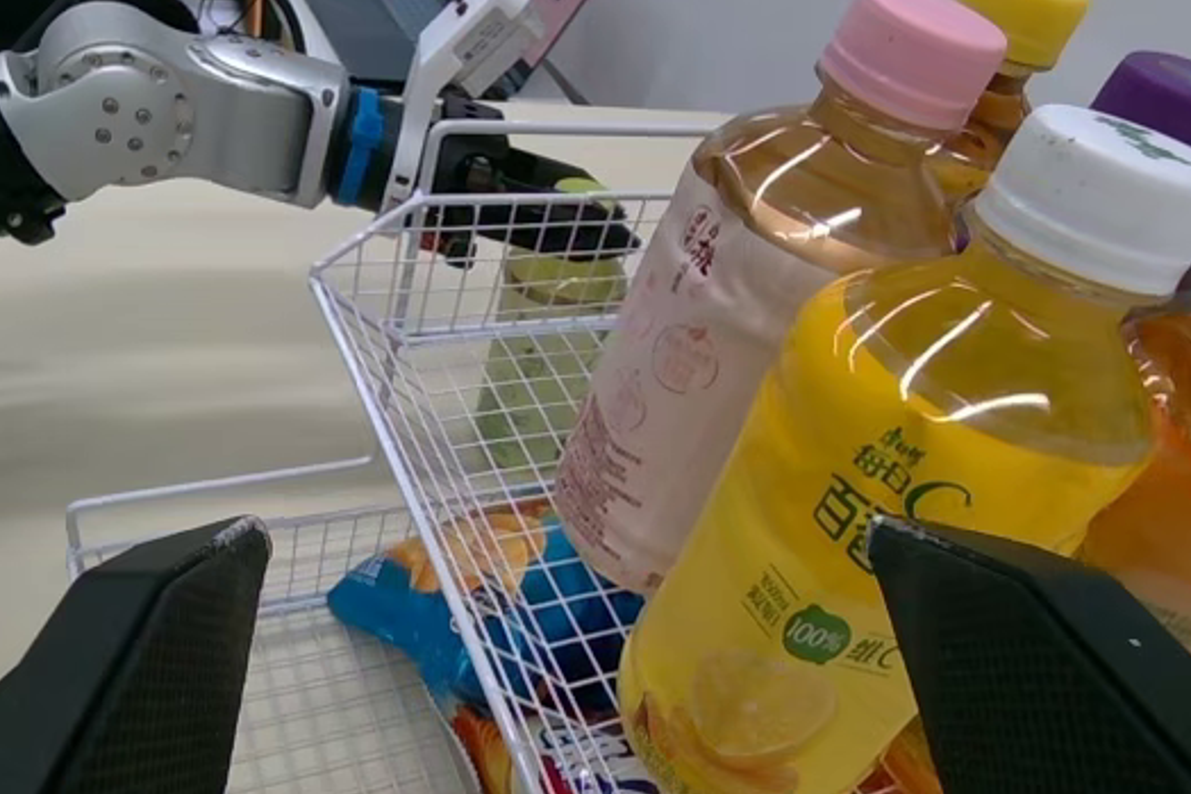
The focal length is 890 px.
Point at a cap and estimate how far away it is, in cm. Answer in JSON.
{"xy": [914, 53], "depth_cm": 17.3}
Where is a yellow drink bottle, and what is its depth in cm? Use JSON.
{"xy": [960, 390], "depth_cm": 14.2}
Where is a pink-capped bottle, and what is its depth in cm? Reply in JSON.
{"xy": [812, 194], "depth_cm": 19.1}
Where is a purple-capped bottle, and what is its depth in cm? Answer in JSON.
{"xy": [1176, 94], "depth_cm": 18.8}
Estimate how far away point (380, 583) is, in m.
0.37
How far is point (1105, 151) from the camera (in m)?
0.12
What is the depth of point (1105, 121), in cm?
13.5
